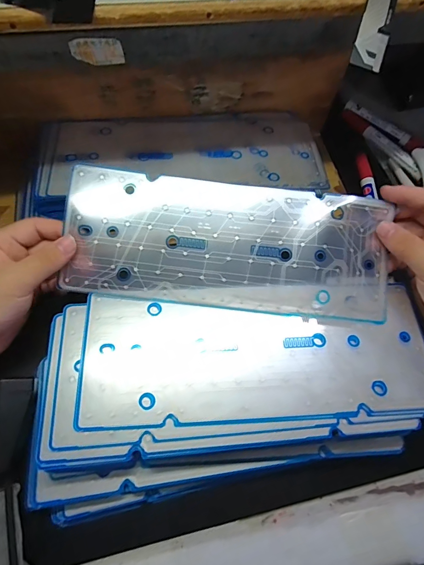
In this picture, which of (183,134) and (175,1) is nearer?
(175,1)

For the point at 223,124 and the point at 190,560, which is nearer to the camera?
the point at 190,560

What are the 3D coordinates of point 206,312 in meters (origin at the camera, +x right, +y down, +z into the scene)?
(-0.005, 0.026, 0.288)

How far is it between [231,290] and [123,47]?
7.78 inches

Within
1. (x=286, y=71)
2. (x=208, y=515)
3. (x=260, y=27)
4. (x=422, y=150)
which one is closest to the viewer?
(x=260, y=27)

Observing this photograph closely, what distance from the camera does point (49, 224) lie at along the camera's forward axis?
0.945 feet

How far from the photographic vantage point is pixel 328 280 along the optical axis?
0.301m

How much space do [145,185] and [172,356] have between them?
14.9cm

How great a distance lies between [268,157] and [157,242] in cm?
16.6

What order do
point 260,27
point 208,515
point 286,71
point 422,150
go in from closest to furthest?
point 260,27, point 208,515, point 286,71, point 422,150

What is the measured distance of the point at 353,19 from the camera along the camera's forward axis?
0.243 metres

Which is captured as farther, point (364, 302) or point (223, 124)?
point (223, 124)

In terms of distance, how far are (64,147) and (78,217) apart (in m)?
0.117

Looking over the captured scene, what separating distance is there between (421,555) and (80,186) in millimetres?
411

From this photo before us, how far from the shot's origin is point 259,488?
0.299 meters

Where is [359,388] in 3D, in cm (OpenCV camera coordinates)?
(11.6, 8.4, 26.6)

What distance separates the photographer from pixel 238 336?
279 mm

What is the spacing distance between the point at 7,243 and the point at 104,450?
0.181 metres

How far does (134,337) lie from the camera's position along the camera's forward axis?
273mm

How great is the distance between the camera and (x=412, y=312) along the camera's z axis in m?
0.301

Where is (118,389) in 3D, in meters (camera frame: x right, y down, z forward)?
(-0.071, 0.081, 0.255)

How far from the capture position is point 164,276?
29.0 centimetres

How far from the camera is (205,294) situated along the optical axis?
11.54 inches
